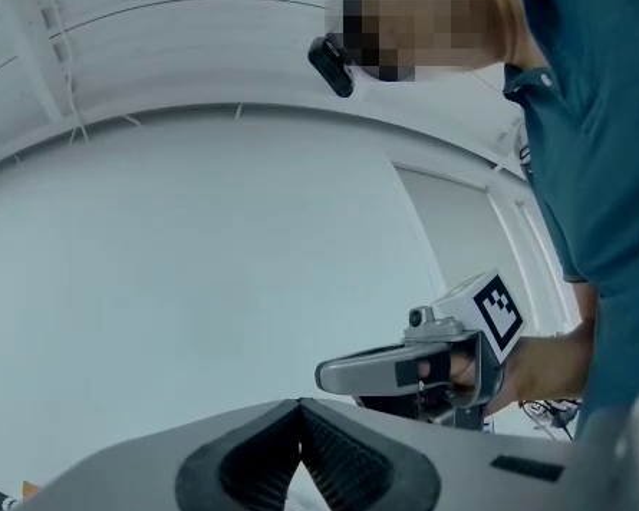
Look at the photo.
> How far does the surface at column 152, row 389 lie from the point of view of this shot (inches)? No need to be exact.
19 in
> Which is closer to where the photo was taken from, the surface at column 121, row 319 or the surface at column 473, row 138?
the surface at column 121, row 319
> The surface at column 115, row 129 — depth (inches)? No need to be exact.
37 in
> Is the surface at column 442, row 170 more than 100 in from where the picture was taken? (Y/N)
N
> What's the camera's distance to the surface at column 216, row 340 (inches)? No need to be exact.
24 in
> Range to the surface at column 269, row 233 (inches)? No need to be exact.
34 in
